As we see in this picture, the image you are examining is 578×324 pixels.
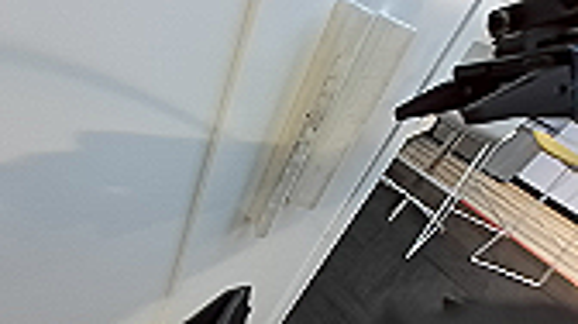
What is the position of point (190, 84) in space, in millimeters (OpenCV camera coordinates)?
(-56, -51, 185)

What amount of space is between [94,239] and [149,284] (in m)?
0.10

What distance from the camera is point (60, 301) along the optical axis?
0.22 metres

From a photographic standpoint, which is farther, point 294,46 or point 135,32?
point 294,46

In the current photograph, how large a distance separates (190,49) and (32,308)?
19.9cm

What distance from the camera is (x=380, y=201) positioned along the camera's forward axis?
2.22 meters

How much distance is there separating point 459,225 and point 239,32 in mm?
2595

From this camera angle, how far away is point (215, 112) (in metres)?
0.21

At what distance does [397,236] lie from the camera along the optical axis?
1951 mm

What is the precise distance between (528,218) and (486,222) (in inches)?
23.68

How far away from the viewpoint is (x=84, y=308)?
24.1 centimetres

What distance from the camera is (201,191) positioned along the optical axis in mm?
256

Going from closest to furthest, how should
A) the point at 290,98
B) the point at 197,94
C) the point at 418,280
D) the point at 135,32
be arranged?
1. the point at 135,32
2. the point at 197,94
3. the point at 290,98
4. the point at 418,280

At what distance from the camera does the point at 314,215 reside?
0.52 m

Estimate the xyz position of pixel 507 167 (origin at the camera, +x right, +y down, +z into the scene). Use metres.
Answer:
(2.284, -0.035, 3.150)

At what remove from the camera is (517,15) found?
10.82 inches

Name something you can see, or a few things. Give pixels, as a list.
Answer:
- handles [318,129]

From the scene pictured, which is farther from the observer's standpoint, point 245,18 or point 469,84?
point 469,84
